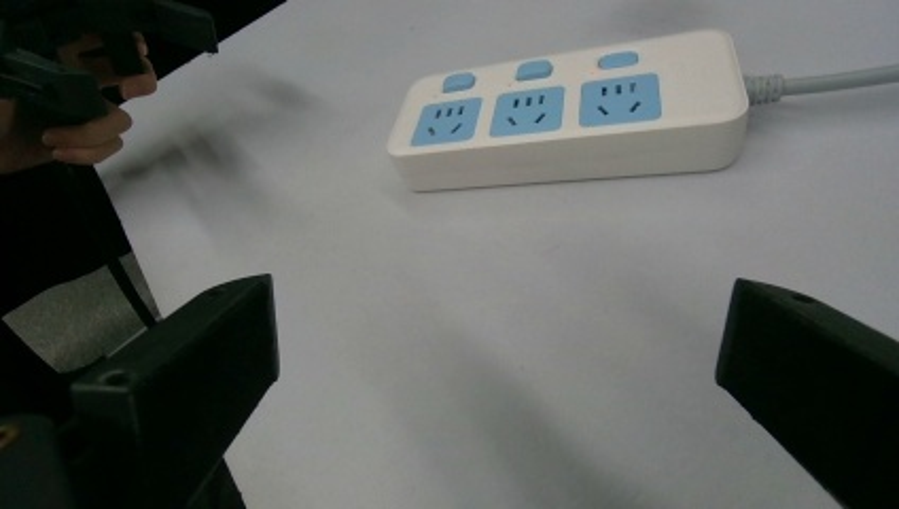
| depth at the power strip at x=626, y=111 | 0.203 m |
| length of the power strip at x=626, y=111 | 0.164 m |
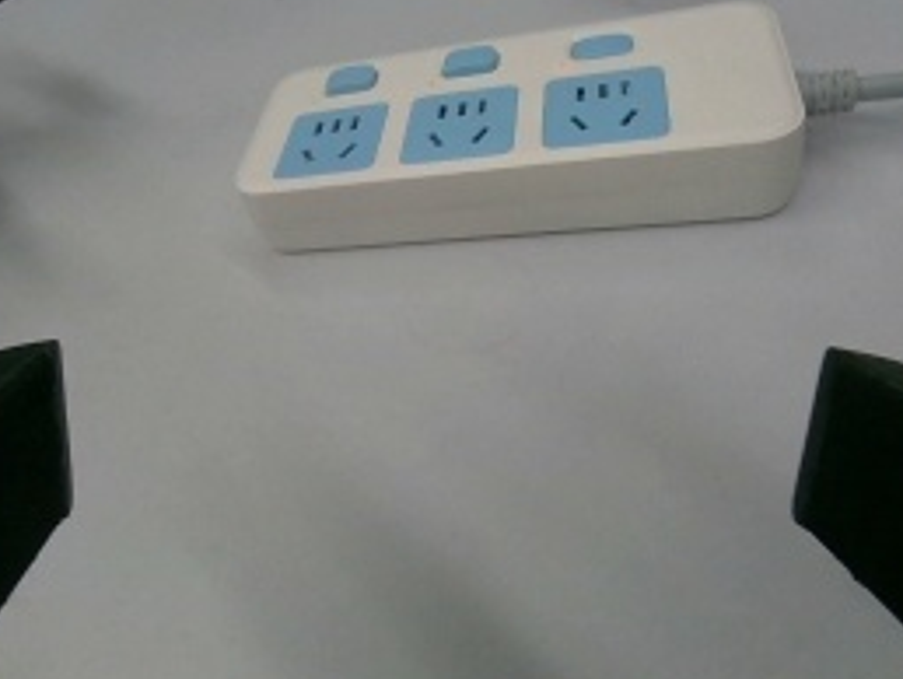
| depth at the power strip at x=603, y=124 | 0.214 m |
